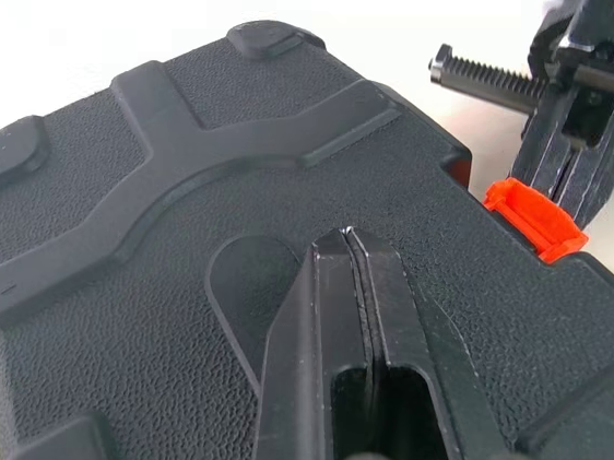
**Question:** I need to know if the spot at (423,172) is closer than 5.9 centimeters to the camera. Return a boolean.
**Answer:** false

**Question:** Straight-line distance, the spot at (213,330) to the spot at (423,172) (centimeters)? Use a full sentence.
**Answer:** A straight line from the spot at (213,330) to the spot at (423,172) would be 7.3 centimeters long.

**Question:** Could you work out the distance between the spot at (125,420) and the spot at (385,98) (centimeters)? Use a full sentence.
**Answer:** The 3D distance between the spot at (125,420) and the spot at (385,98) comes to 11.9 centimeters.

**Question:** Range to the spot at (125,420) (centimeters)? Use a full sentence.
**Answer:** The camera sees the spot at (125,420) at a depth of 9.4 centimeters.

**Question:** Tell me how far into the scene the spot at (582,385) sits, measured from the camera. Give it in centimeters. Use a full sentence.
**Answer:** Measured from the camera, the spot at (582,385) is 9.3 centimeters away.

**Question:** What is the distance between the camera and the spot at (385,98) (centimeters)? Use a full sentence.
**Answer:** The distance between the camera and the spot at (385,98) comes out to 14.4 centimeters.

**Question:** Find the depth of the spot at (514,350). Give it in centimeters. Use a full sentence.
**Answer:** From where the picture was taken, the spot at (514,350) is about 9.7 centimeters away.

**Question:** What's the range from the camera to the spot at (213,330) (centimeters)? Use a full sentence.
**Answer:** Measured from the camera, the spot at (213,330) is 10.2 centimeters away.

